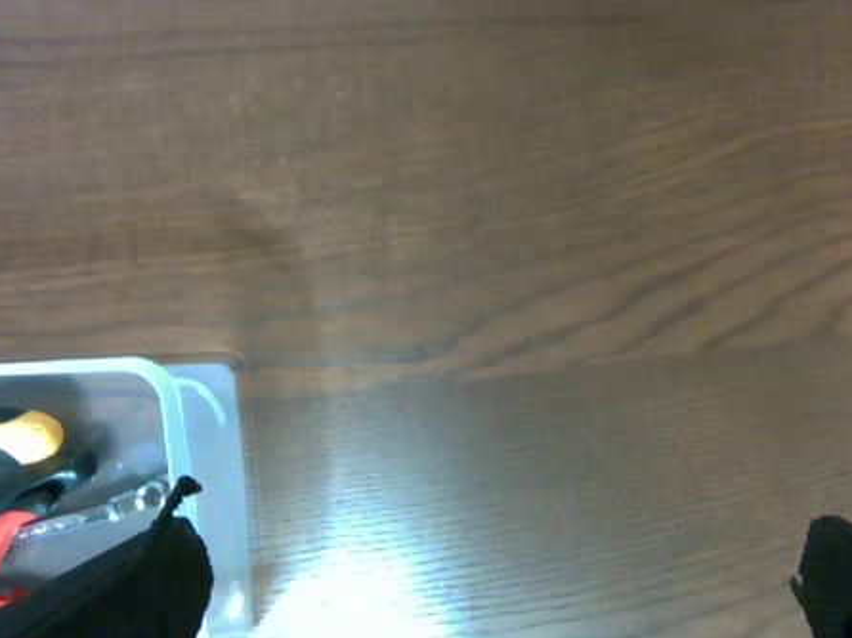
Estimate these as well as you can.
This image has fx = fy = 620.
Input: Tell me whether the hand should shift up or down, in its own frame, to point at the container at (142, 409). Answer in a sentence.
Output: For pointing at the container at (142, 409), the required vertical shift in the end effector's frame is down.
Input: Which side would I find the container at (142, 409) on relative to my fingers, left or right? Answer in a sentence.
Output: Relative to my fingers, the container at (142, 409) is on my left.
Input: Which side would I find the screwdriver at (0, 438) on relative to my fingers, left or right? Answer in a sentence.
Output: Relative to my fingers, the screwdriver at (0, 438) is on my left.
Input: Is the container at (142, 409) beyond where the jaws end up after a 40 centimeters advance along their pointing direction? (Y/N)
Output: N.
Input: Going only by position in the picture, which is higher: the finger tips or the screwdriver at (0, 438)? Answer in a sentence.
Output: In the picture, the screwdriver at (0, 438) appears higher than the finger tips.
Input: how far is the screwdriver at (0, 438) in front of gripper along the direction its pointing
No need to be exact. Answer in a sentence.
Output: The forward distance from the fingertips along the tool axis to the screwdriver at (0, 438) is 19 centimeters.
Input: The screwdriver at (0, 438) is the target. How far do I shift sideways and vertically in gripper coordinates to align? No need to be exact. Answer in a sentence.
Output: To line the gripper up with the screwdriver at (0, 438) in its own frame, it should move 26 centimeters left and 11 centimeters down.
